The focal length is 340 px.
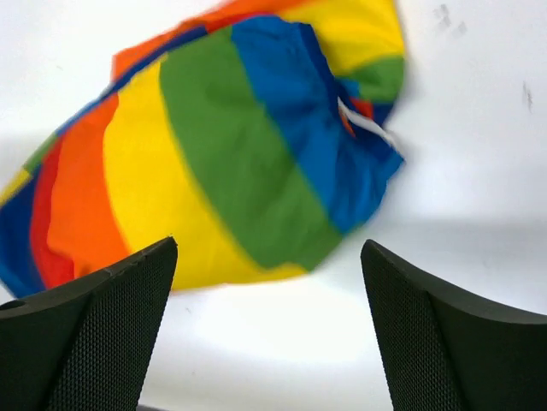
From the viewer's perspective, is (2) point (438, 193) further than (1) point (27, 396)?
Yes

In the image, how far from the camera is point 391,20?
281 mm

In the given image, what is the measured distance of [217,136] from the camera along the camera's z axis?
23.9 centimetres

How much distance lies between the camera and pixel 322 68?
0.266 m

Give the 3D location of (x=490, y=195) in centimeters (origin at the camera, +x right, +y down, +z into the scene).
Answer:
(17.5, -0.6, 27.8)

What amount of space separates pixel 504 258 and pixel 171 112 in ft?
0.965

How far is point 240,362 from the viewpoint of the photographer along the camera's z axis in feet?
1.182

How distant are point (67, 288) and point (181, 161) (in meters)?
0.166

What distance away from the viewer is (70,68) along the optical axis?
41.1 cm

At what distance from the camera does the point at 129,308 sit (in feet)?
0.344

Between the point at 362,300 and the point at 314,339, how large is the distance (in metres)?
0.064

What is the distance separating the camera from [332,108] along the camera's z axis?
254mm

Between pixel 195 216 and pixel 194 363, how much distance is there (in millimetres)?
219

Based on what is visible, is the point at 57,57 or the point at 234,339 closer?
the point at 234,339

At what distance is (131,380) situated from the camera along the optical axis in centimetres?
10.6

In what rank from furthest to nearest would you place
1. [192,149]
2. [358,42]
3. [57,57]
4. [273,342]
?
[57,57] → [273,342] → [358,42] → [192,149]

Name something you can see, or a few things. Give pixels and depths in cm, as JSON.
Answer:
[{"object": "shorts", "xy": [222, 163], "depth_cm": 23.9}]

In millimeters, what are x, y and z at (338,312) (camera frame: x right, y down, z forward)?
(56, 105, 324)
